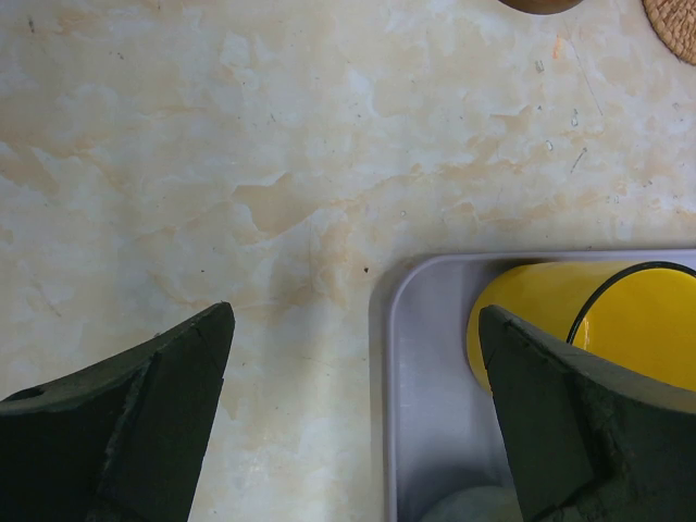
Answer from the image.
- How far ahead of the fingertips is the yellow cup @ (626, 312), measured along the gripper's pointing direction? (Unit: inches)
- 1.6 inches.
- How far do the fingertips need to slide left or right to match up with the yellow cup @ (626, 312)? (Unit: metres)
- Roughly 0.140 metres to the right.
